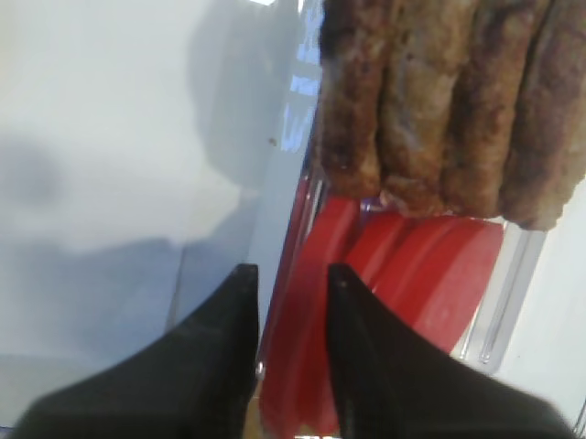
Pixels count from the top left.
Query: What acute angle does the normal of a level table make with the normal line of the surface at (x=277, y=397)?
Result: 26 deg.
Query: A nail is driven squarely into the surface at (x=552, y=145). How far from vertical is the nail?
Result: 27 deg.
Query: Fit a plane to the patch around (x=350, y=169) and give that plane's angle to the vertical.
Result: 52 deg.
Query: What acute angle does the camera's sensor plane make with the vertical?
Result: 71 deg.
